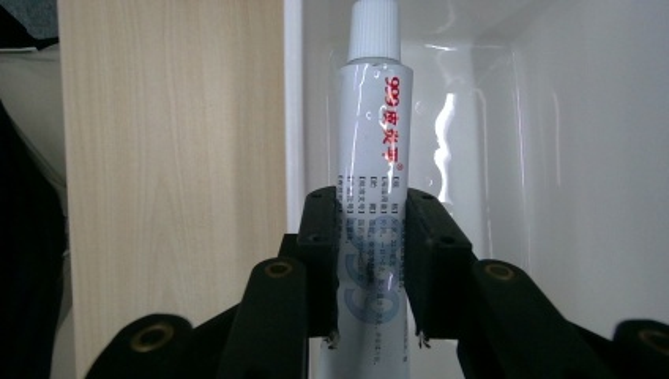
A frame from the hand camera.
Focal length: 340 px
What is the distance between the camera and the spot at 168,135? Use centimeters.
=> I'd say 26.0 cm.
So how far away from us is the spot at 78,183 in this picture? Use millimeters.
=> Roughly 255 mm from the viewpoint.
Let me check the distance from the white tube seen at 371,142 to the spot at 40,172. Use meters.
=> About 0.388 m, straight-line.
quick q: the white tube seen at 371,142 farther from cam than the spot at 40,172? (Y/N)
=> N
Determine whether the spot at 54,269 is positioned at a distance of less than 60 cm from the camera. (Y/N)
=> Y
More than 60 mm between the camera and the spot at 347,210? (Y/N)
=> Y
